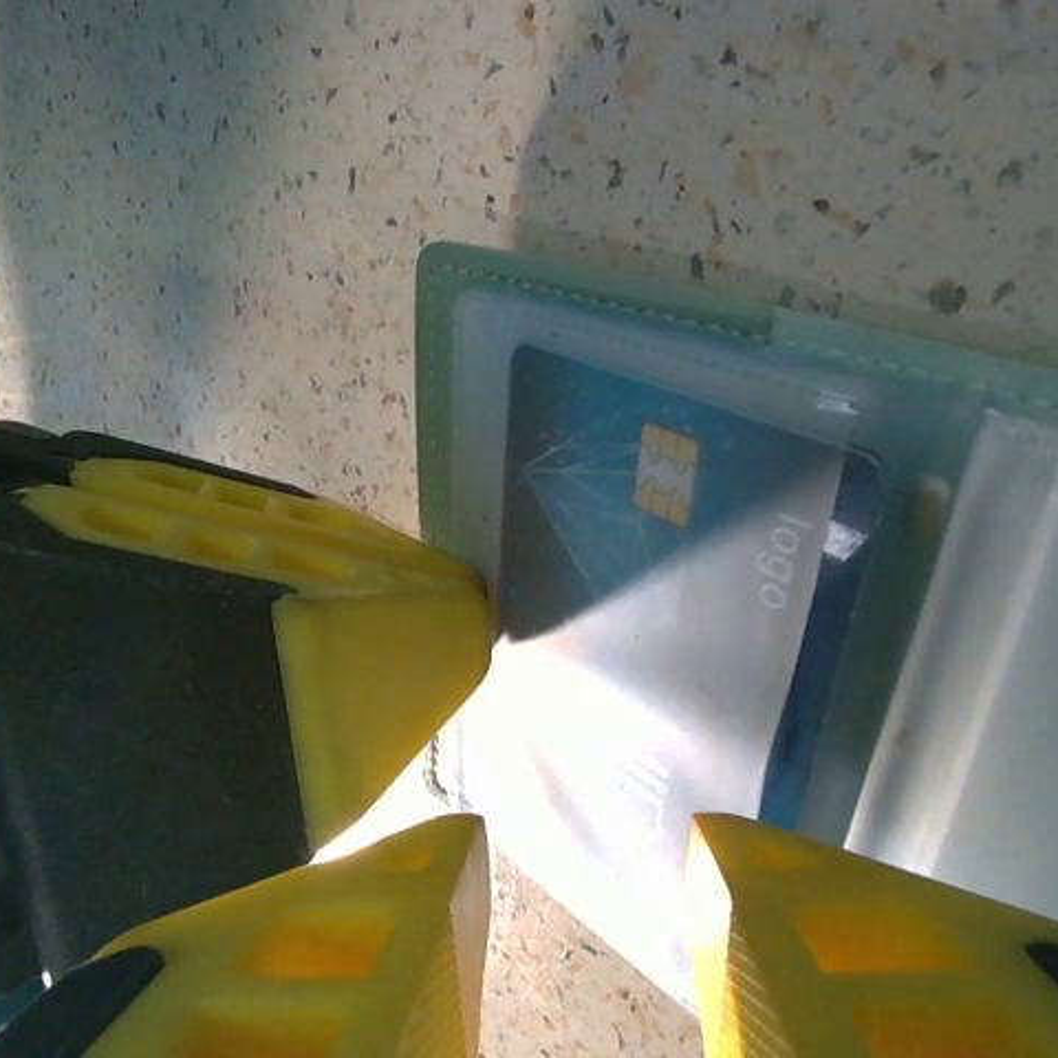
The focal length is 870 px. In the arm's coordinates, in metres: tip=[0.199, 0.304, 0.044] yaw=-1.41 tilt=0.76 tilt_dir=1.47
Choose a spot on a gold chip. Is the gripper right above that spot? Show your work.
Gold chip: at (671, 468)
Where the gripper would land: (718, 766)
Offset right in the picture ≈ -0.007 m
Offset up in the picture ≈ 0.038 m
Picture right, in the arm's axes = (cos(yaw), sin(yaw)) = (cos(-1.41), sin(-1.41)) = (0.160, -0.987)
Picture up, in the arm's axes = (-sin(yaw), cos(yaw)) = (0.987, 0.160)
Move = offset right × picture right + offset up × picture up = -0.007 × (0.160, -0.987) + 0.038 × (0.987, 0.160) = (0.036, 0.013) m
Goal = tip + move = (0.199, 0.304) + (0.036, 0.013) = (0.235, 0.317) m
Distance to move = √(0.036² + 0.013²) = 0.038 m
Lined up (within 0.02 m)? 0.038 ≥ 0.02, so no
